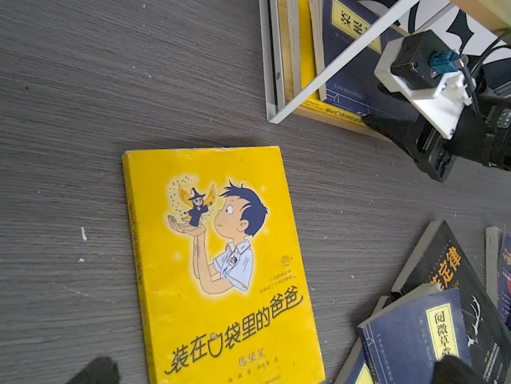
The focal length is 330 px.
Prompt: Hit the navy book @ (416, 331) from its left side, as seen in the image: would it move toward the picture's middle?
Response: No.

Prompt: In the camera's view, shifting the gripper which way, left or right, would narrow the sideways gap to the navy book @ (416, 331)?
Response: Right.

Prompt: Reading the photo as a north-up map, which of the black book @ (439, 264) or the yellow cartoon book @ (229, 329) would you reach first when walking in from its southern edge?
Response: The yellow cartoon book.

Prompt: Assuming they are the same real size, which would fill less of this camera's frame, the black book @ (439, 264) or the yellow cartoon book @ (229, 329)?
Response: The black book.

Prompt: Suppose the image is mirrored across its vertical midline. Is the black book @ (439, 264) then right or left of centre?
Response: Left.

Prompt: Which of the gripper's sides, left or right, faces away from the black book @ (439, 264) from the wrist camera's view?
Response: Left.

